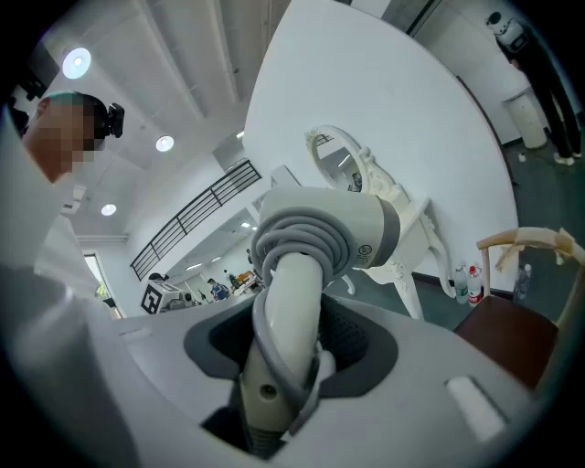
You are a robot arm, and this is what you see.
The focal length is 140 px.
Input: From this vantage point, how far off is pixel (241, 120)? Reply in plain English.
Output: The depth of pixel (241, 120) is 162.6 inches.
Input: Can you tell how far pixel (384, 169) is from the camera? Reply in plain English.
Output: The estimated depth of pixel (384, 169) from the camera is 27.5 inches.
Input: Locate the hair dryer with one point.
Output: (366, 228)
